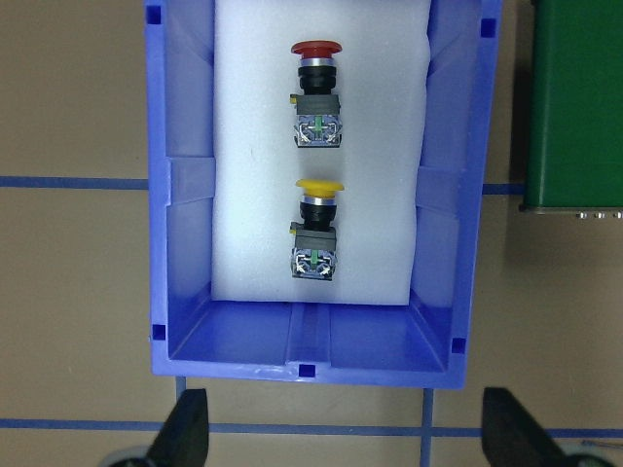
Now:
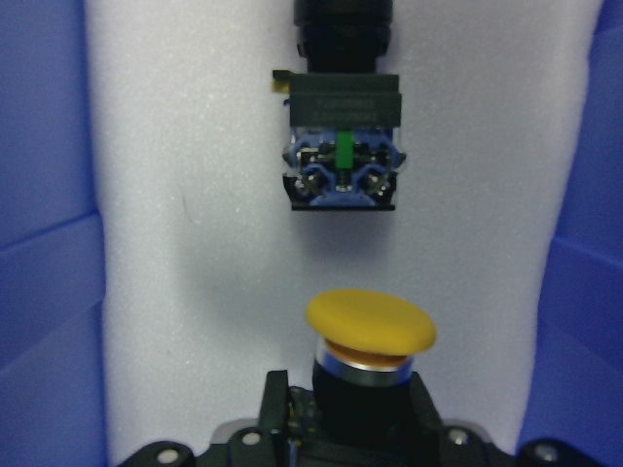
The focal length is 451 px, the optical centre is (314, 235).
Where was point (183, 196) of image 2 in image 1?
[251, 149]
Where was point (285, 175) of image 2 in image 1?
[295, 136]
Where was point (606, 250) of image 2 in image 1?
[428, 164]
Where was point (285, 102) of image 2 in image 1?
[295, 107]
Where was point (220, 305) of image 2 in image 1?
[266, 200]
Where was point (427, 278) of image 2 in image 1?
[361, 187]
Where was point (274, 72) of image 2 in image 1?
[291, 95]
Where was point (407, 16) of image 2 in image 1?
[346, 71]
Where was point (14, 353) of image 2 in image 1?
[195, 196]
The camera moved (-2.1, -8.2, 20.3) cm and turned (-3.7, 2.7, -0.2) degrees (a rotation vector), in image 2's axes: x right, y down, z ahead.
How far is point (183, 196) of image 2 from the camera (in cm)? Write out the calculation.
Match in image 1: (251, 149)
Lens distortion: small
Corrected for the turn = (251, 149) rotated by (3.7, -2.7, 0.2) degrees = (228, 117)
Parallax in y = 117 - 196 = -79 px
Pixels from centre = 117 - 235 = -118 px
Depth = (focal length * move down - pixels from centre * move ahead) / parallax = (451 * (-8.2) - (-118) * 20.3) / (-79) = (-3698.2 - (-2395.4)) / (-79) = -1302.8 / (-79) = 16.5 cm
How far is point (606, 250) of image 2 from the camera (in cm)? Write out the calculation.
Match in image 1: (428, 164)
Lens distortion: small
Corrected for the turn = (428, 164) rotated by (3.7, -2.7, 0.2) degrees = (407, 135)
Parallax in x = 407 - 606 = -199 px
Pixels from centre = 407 - 314 = 93 px
Depth = (focal length * move right - pixels from centre * move ahead) / parallax = (451 * (-2.1) - 93 * 20.3) / (-199) = (-947.1 - 1887.9) / (-199) = -2835 / (-199) = 14.2 cm
